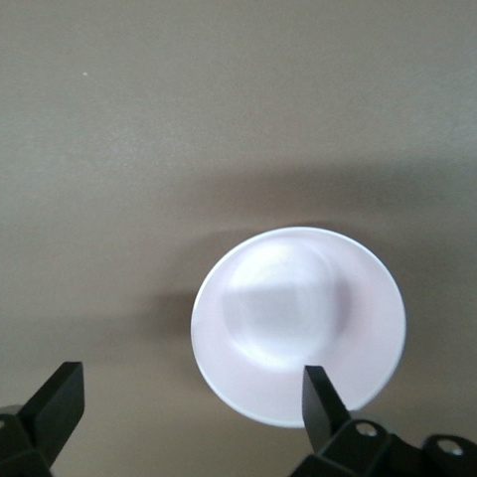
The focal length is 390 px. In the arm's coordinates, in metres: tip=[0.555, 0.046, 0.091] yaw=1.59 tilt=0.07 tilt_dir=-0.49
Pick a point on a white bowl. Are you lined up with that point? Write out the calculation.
White bowl: at (297, 297)
Going straight down, the gripper lands at: (207, 314)
Offset right in the image ≈ 0.061 m
Offset up in the image ≈ 0.010 m
Image right, in the arm's axes = (cos(yaw), sin(yaw)) = (cos(1.59), sin(1.59)) = (-0.019, 1.000)
Image up, in the arm's axes = (-sin(yaw), cos(yaw)) = (-1.000, -0.019)
Move = offset right × image right + offset up × image up = 0.061 × (-0.019, 1.000) + 0.010 × (-1.000, -0.019) = (-0.011, 0.061) m
Target = tip + move = (0.555, 0.046) + (-0.011, 0.061) = (0.544, 0.107) m
Length of the move = √((-0.011)² + 0.061²) = 0.062 m
Lined up (within 0.02 m)? 0.062 ≥ 0.02, so no
